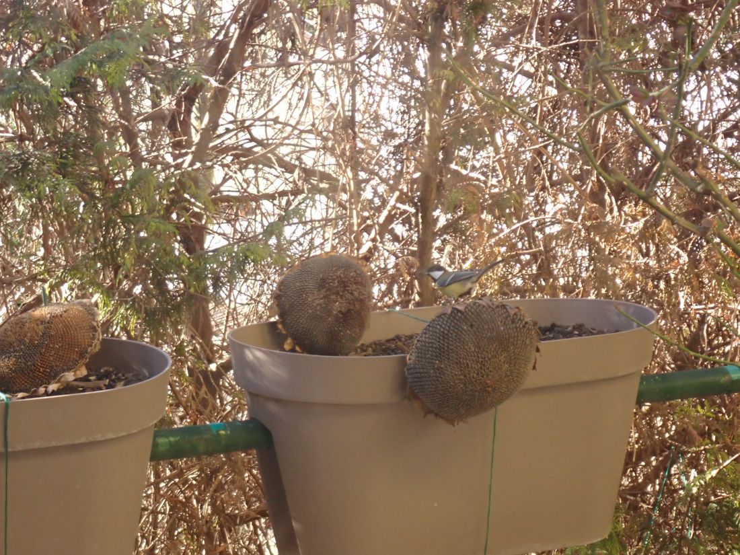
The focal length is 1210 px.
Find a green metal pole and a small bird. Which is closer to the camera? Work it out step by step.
Green metal pole: pixel (208, 438), depth ≈ 170.9 cm
Small bird: pixel (457, 279), depth ≈ 215.1 cm
Compare the depths: 170.9 < 215.1
Answer: green metal pole
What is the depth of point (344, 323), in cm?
177.0
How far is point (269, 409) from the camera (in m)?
1.69
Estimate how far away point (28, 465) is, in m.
1.47
